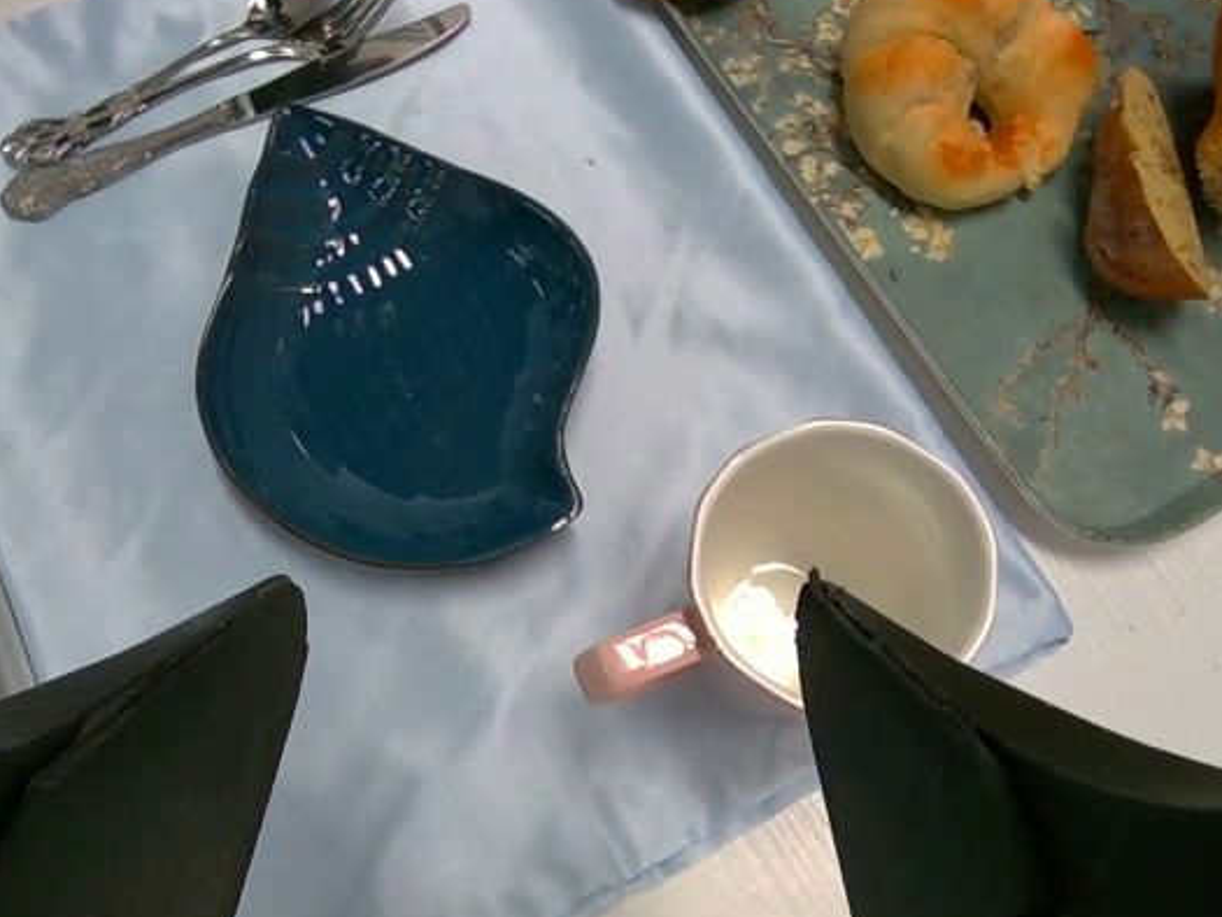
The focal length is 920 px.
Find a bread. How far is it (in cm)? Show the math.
Position in the image: (943, 38)
Edge pixels: (844, 66), (1087, 105)
Size in pixels = √((1087 - 844)² + (105 - 66)²) = 246 px
True size ≈ 10.5 cm
Depth = focal length × true size / size in pixels = 920 × 10.5 / 246 = 39.3 cm
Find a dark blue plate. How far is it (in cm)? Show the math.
Position in the image: (406, 322)
Edge pixels: (220, 299), (569, 407)
Size in pixels = √((569 - 220)² + (407 - 299)²) = 365 px
True size ≈ 14.5 cm
Depth = focal length × true size / size in pixels = 920 × 14.5 / 365 = 36.5 cm
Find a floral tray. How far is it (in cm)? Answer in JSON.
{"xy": [1134, 417], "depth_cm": 36.9}
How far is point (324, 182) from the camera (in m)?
0.377
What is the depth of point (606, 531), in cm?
36.1
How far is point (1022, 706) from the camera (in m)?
0.094
